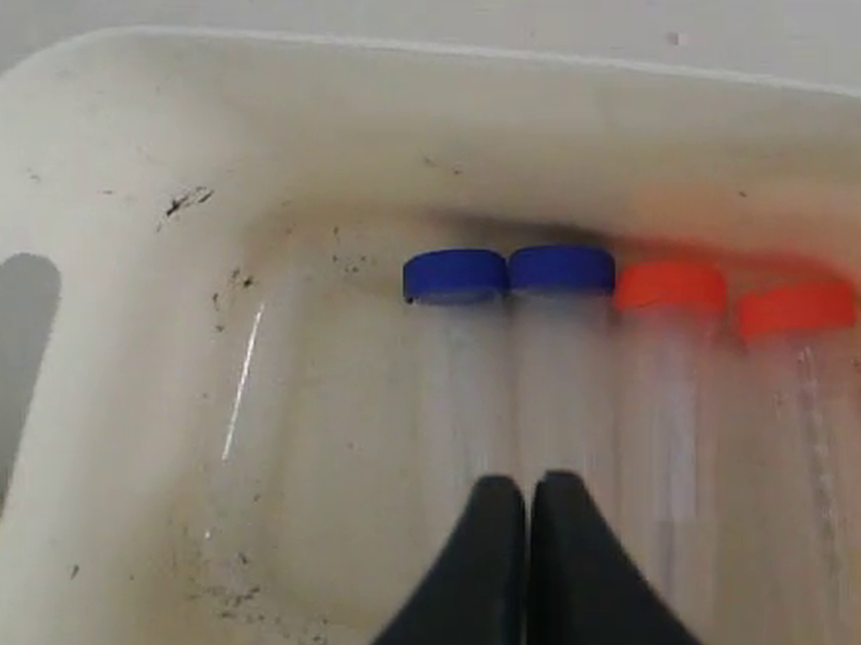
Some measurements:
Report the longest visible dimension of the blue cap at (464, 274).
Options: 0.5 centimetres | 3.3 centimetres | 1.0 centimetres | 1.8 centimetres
3.3 centimetres
